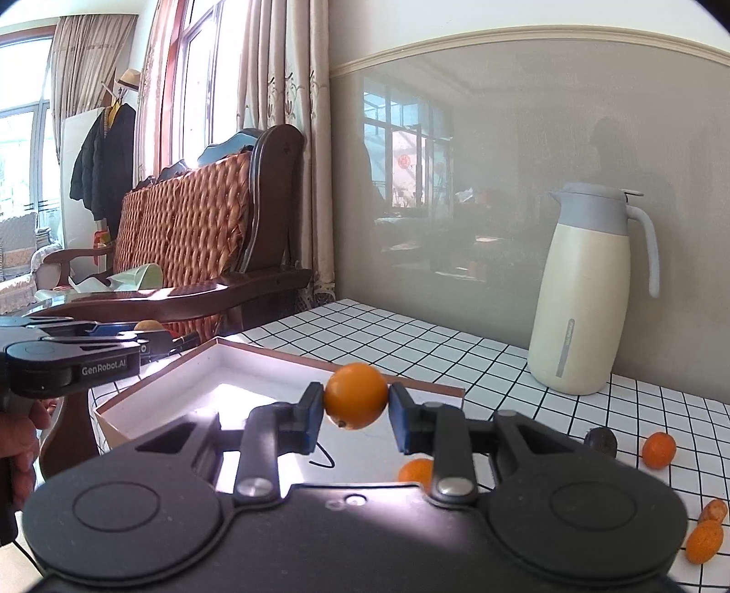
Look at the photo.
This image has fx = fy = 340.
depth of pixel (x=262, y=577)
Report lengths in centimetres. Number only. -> 3.6
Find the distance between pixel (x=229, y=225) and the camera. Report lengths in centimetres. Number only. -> 71.0
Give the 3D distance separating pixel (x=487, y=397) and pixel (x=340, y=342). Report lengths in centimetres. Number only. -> 25.2
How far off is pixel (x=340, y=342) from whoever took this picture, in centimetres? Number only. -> 54.8
